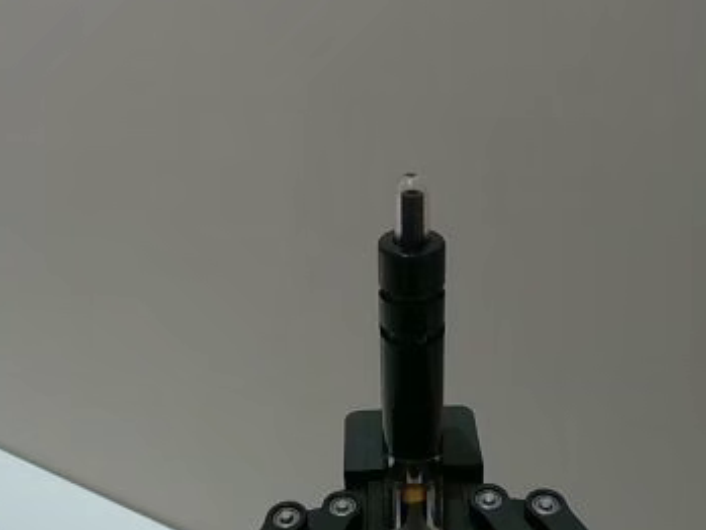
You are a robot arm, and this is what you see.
The distance from the camera to the black pen at (415, 314) is 134 mm.
The depth of the point at (555, 124) is 279 mm.
The point at (197, 17) is at a depth of 353 mm.
The camera is separated from the point at (377, 377) by 365 mm.
The point at (361, 172) appears at a camera distance of 332 mm.
The point at (373, 223) has a depth from the camera of 338 mm.
The estimated depth of the point at (361, 397) from the camera is 374 mm.
